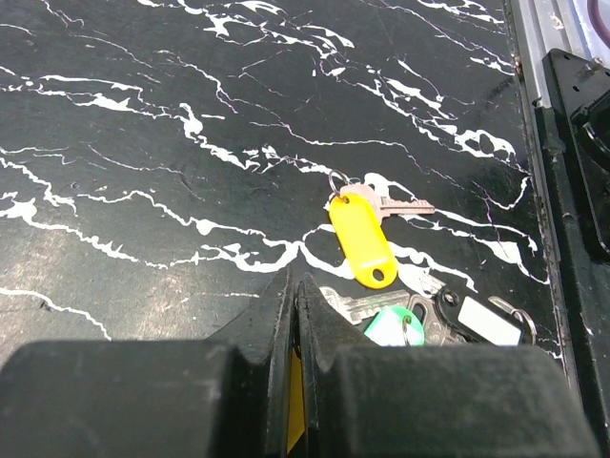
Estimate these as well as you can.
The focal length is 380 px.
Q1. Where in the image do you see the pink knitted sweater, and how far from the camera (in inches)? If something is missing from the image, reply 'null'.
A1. null

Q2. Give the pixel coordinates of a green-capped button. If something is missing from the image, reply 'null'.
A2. null

Q3. camera to the spot at (440, 193) distance pls
A3. 8.0 inches

Q4. Check whether the camera can see a yellow tag. Yes or no?
A4. yes

